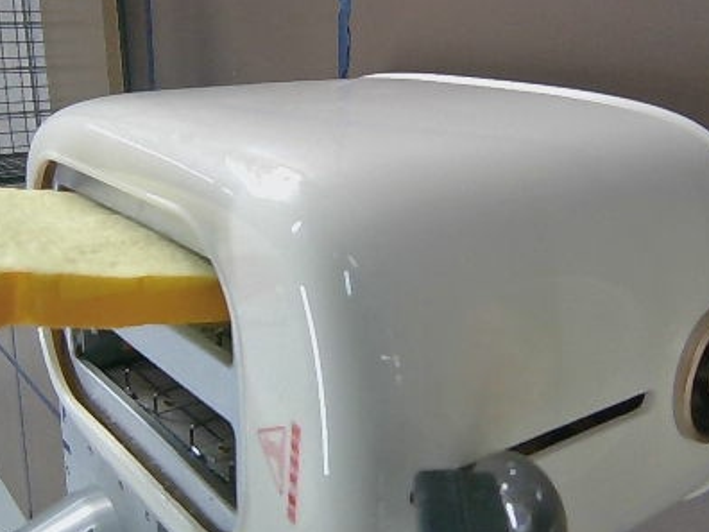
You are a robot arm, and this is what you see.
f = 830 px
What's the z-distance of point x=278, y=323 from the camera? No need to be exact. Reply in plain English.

Estimated at 7 inches.

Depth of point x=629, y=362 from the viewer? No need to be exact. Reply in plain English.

Roughly 8 inches.

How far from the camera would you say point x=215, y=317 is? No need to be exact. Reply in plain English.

Somewhere near 8 inches.

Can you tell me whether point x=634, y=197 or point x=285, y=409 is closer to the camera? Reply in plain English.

I'd say point x=285, y=409.

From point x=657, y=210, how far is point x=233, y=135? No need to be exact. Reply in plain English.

approx 4 inches

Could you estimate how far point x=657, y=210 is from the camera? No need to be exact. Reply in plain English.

Somewhere near 8 inches.

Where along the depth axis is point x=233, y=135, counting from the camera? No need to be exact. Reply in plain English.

Close to 8 inches.

